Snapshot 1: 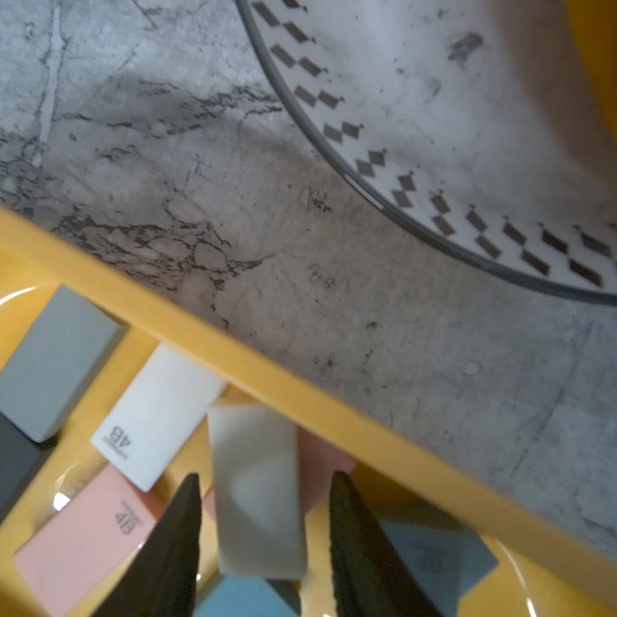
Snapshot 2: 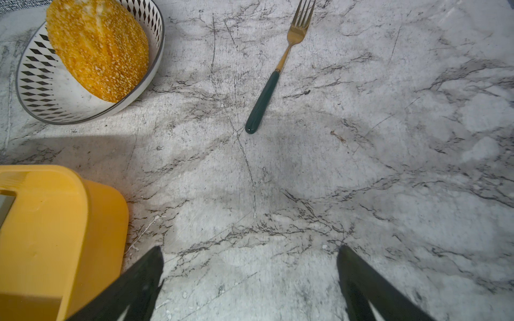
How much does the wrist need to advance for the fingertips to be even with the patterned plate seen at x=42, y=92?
0.19 m
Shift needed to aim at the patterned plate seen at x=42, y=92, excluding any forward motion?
Left: 0.29 m / up: 0.05 m
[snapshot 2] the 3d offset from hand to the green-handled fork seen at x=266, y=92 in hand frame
Right: 0.02 m / up: 0.05 m / forward: 0.17 m
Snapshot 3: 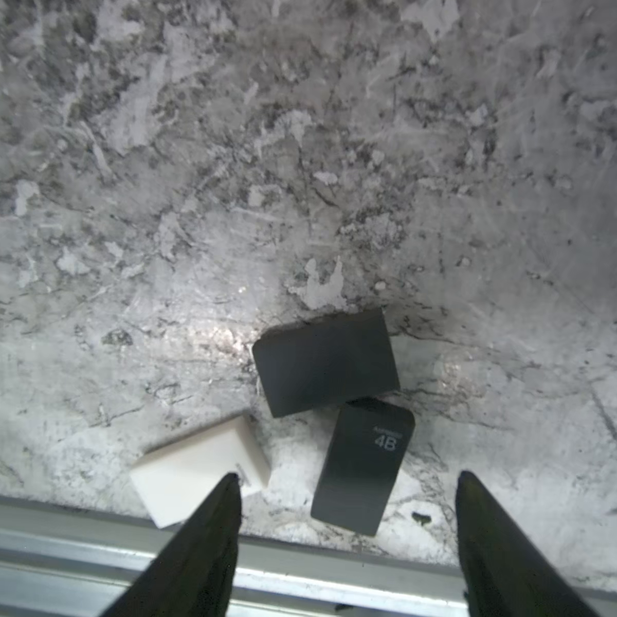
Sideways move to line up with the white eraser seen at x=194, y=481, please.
Left: 0.06 m
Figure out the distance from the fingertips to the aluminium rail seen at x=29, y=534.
0.15 m
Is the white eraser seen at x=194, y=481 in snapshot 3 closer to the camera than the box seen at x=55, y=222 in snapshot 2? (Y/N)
Y
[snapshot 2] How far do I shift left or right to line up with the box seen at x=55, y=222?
Left: 0.23 m
